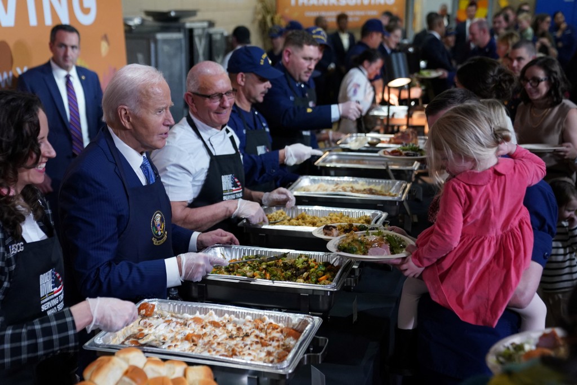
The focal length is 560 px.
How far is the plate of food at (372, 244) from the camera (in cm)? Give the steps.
Endpoints: (327, 244), (414, 244)
True span ≈ 33.8 cm
Apparent span = 414 - 327 = 87 px
Depth = focal length × true span / apparent span = 560 × 33.8 / 87 = 217.6 cm
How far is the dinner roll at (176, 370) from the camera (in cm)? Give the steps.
Endpoints: (164, 366), (188, 366)
True span ≈ 5.5 cm
Apparent span = 188 - 164 = 24 px
Depth = focal length × true span / apparent span = 560 × 5.5 / 24 = 128.3 cm
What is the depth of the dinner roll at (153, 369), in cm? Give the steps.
Endpoints: (142, 369), (164, 369)
True span ≈ 4.8 cm
Apparent span = 164 - 142 = 22 px
Depth = focal length × true span / apparent span = 560 × 4.8 / 22 = 122.2 cm
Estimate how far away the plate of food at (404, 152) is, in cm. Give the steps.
Endpoints: (378, 151), (425, 151)
True span ≈ 33.4 cm
Apparent span = 425 - 378 = 47 px
Depth = focal length × true span / apparent span = 560 × 33.4 / 47 = 398.0 cm
